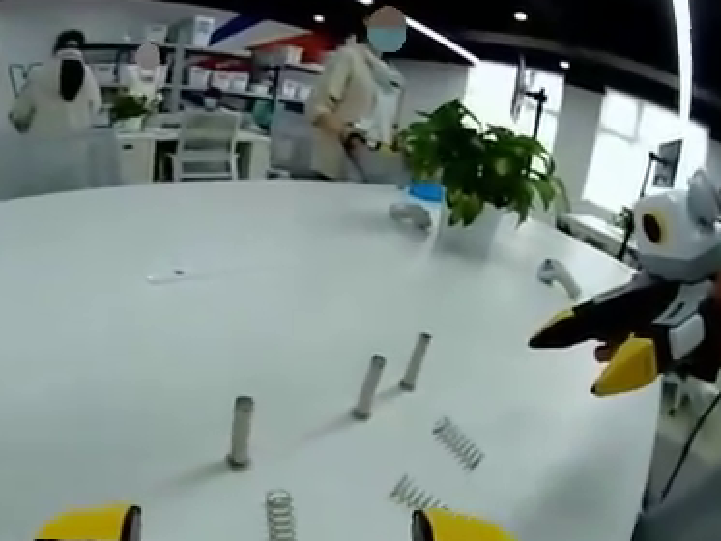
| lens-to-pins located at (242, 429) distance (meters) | 0.2 |
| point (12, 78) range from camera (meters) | 3.3 |
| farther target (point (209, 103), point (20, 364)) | point (209, 103) |
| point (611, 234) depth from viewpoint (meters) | 3.1 |
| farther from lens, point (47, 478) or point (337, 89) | point (337, 89) |
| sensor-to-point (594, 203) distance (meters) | 4.9 |
